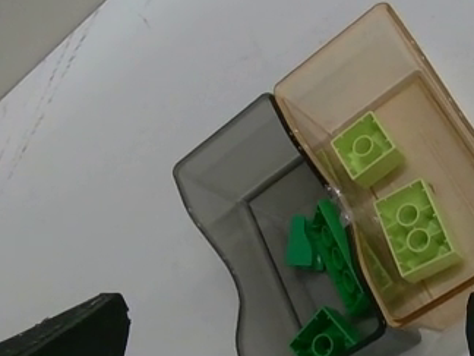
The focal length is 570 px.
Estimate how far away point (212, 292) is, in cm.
39.8
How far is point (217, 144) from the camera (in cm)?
34.6
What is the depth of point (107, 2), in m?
0.544
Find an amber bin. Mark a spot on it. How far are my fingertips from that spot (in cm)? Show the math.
Where the fingertips would meet: at (291, 305), depth ≈ 14.9 cm
Amber bin: at (373, 69), depth ≈ 34.4 cm
Ahead = object depth - fingertip depth = 34.4 - 14.9 = 19.5 cm
Right of the fingertips ≈ 4.2 cm
Down from the fingertips ≈ -12.0 cm
Total distance = √(ahead² + right² + down²) = √(19.5² + 4.2² + (-12.0)²) = 23.3 cm
